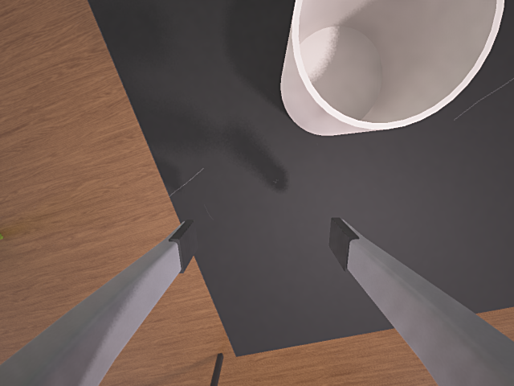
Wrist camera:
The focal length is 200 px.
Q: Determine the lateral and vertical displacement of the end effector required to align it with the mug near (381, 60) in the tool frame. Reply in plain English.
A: Adjust 10.0 centimetres right and 12.8 centimetres up.
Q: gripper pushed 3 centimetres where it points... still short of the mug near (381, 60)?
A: Yes.
